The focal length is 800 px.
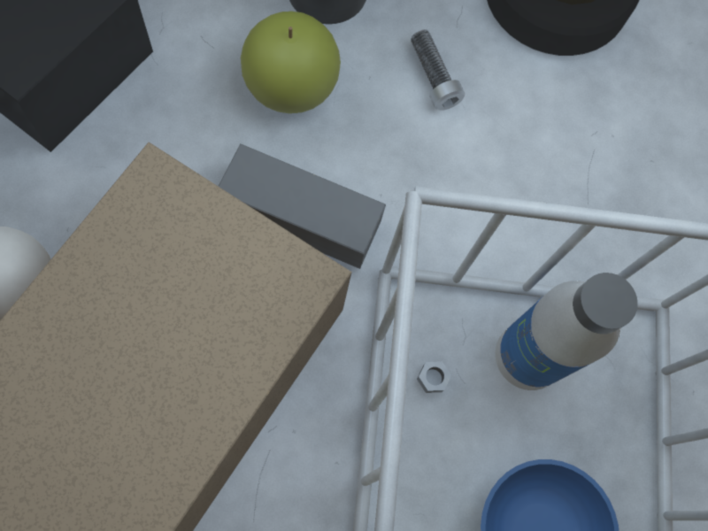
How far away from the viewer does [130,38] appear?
0.567 metres

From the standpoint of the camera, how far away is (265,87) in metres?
0.550

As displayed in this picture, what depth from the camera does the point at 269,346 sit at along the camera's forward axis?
17.78 inches

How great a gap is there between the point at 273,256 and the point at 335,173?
0.138m

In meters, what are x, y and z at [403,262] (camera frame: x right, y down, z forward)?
(0.025, -0.002, 0.411)

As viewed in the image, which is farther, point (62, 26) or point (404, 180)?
point (404, 180)

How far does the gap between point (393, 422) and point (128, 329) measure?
164mm

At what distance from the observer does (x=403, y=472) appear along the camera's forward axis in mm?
525

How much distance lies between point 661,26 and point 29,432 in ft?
1.811

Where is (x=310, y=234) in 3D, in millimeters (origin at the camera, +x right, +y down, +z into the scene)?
(-30, -21, 541)

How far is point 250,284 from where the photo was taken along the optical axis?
462 millimetres

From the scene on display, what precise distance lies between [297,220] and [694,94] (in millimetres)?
336

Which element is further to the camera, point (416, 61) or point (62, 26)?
point (416, 61)

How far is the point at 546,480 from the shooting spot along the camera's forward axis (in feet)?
1.705

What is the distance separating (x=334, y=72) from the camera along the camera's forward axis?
0.562 metres

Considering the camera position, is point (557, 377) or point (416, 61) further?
point (416, 61)

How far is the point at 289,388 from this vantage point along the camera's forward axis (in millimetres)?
536

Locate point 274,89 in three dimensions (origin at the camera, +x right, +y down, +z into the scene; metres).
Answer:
(-0.054, -0.121, 0.550)

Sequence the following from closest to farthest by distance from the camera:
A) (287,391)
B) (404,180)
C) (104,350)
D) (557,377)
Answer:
(104,350) → (557,377) → (287,391) → (404,180)

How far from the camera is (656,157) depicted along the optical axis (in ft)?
1.998

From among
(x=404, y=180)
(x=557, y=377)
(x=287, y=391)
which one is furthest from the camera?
(x=404, y=180)

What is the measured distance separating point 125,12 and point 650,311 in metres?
0.421

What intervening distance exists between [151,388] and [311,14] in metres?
0.323
